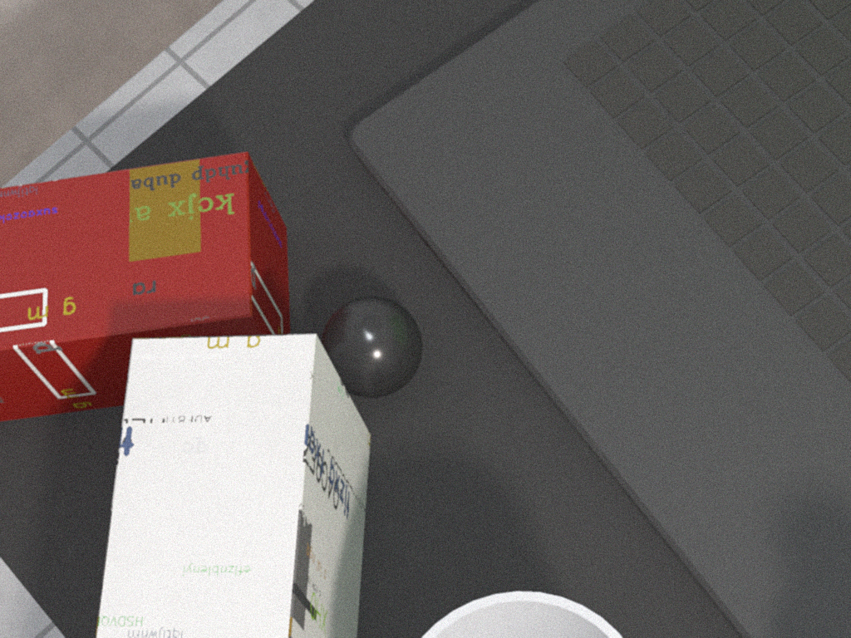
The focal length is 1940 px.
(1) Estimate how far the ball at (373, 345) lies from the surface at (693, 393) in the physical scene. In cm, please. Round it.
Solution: 12
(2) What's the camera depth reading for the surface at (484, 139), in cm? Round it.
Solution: 80
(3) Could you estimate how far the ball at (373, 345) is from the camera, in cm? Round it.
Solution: 74
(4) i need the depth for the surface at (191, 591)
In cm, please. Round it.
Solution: 65
